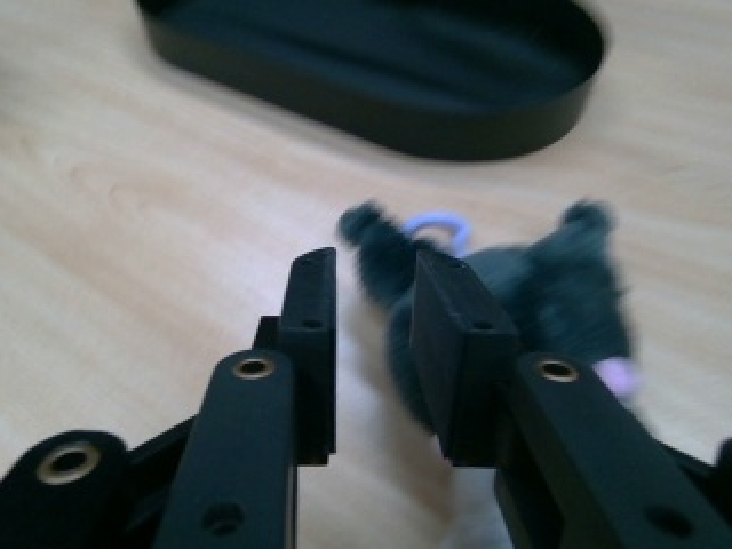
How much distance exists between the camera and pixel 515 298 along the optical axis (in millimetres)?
135

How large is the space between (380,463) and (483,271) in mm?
69

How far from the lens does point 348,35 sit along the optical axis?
319 mm

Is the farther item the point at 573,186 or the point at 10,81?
the point at 10,81

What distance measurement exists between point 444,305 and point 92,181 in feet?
0.72

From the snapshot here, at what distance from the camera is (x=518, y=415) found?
74 mm

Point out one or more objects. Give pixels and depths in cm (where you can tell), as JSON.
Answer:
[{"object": "lilac ring", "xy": [438, 223]}, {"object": "dark grey fuzzy toy", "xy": [550, 291], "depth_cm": 14.1}]

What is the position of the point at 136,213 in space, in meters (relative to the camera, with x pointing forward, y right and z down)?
(0.224, -0.107, -0.028)

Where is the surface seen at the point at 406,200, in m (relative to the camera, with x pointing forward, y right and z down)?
(0.230, 0.018, -0.034)

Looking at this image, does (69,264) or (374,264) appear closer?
(374,264)

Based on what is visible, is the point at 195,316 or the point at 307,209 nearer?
the point at 195,316

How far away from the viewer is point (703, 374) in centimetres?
17.7

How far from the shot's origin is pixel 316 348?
0.08 meters

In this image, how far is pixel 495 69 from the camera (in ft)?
0.96

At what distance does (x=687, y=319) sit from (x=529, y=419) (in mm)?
155

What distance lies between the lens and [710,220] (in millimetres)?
222

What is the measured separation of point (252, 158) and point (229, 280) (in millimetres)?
77

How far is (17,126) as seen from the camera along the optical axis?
26.7 centimetres
